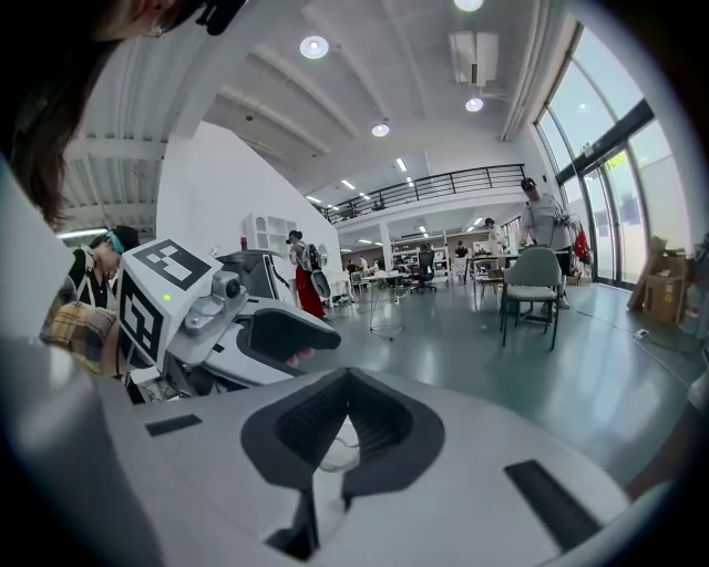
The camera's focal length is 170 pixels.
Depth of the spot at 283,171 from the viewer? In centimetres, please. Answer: Depth: 605 centimetres.
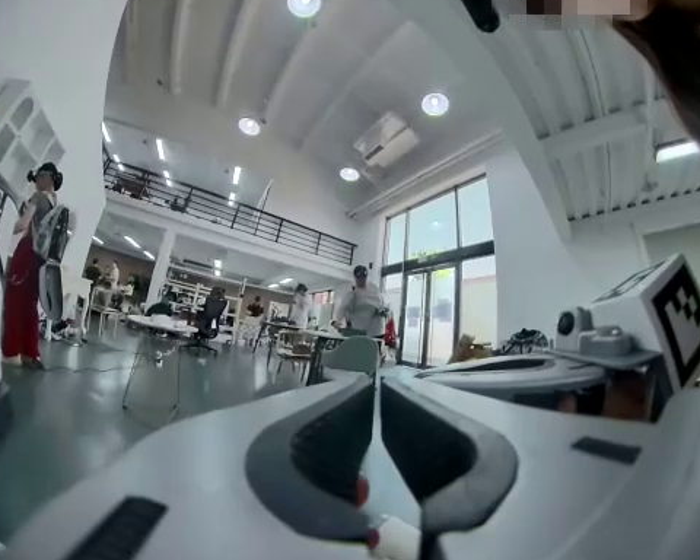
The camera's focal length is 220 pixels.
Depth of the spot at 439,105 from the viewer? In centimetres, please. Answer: Depth: 310 centimetres.
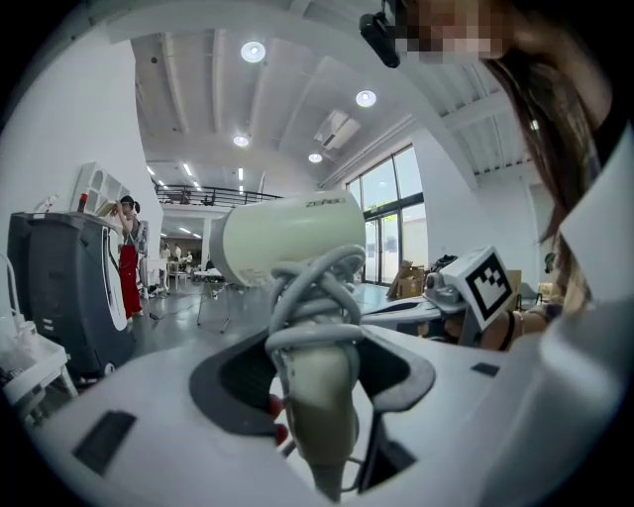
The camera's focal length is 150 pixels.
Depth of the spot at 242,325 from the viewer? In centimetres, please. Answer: Depth: 166 centimetres.
